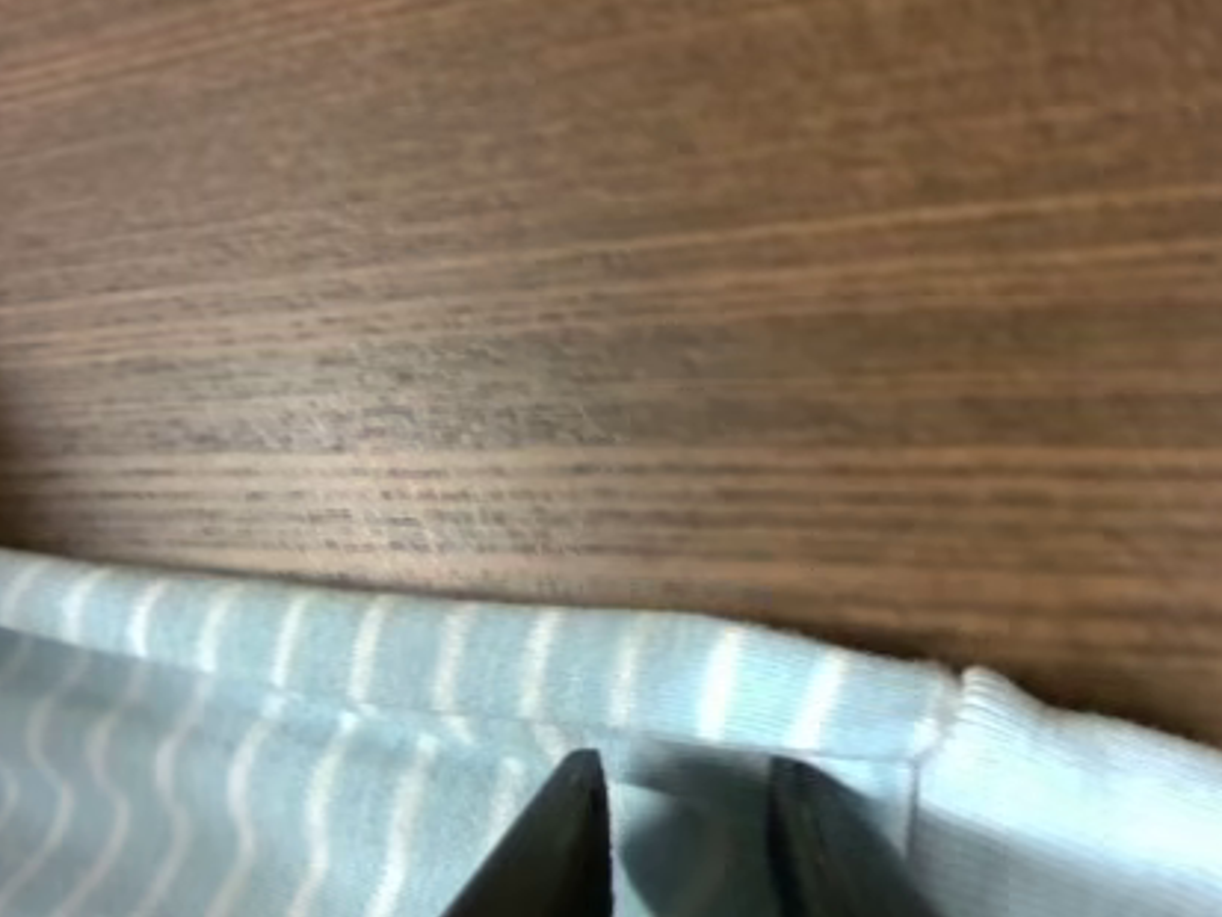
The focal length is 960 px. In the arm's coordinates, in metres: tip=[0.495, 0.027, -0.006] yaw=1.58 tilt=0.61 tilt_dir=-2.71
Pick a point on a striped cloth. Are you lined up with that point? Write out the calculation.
Striped cloth: pixel (143, 773)
Going straight down, the gripper lands at: (731, 784)
Gap right in the picture ≈ -0.083 m
Gap up in the picture ≈ -0.006 m
Picture right, in the arm's axes = (cos(yaw), sin(yaw)) = (cos(1.58), sin(1.58)) = (-0.009, 1.000)
Picture up, in the arm's axes = (-sin(yaw), cos(yaw)) = (-1.000, -0.009)
Move = gap right × picture right + gap up × picture up = -0.083 × (-0.009, 1.000) + (-0.006) × (-1.000, -0.009) = (0.007, -0.083) m
New position = tip + move = (0.495, 0.027) + (0.007, -0.083) = (0.502, -0.056) m
Length of the move = √(0.007² + (-0.083)²) = 0.083 m
Lined up (within 0.02 m)? 0.083 ≥ 0.02, so no
